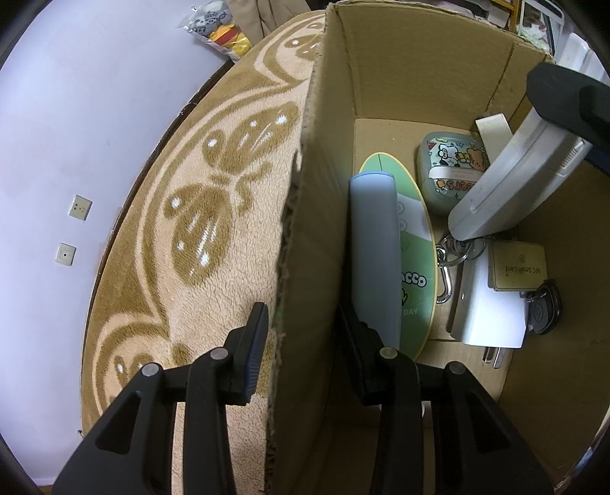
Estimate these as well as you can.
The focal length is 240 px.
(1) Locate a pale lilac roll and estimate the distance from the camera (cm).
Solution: pale lilac roll not found
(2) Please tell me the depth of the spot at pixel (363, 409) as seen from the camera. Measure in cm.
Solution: around 12.5 centimetres
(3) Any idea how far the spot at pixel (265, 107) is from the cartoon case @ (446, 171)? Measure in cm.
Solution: around 19.3 centimetres
